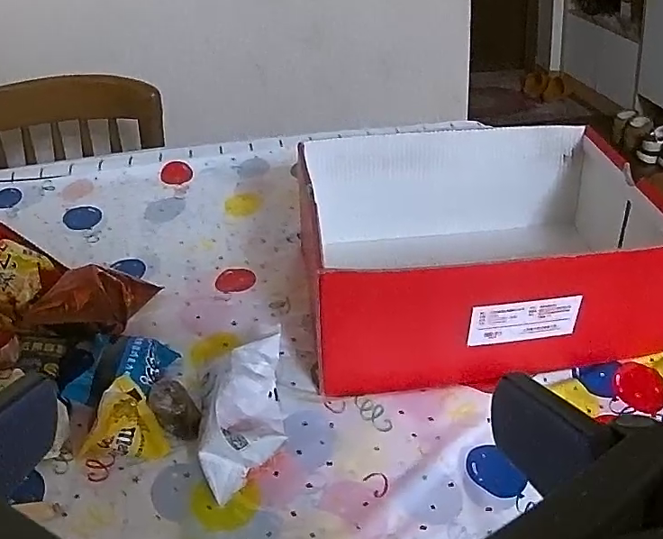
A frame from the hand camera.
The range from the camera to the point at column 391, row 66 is 59.6 inches.
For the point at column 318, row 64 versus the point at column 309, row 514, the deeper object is the point at column 318, row 64.
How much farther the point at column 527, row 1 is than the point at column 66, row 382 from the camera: 103.5 inches.
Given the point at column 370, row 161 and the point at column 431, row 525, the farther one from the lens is the point at column 370, row 161.
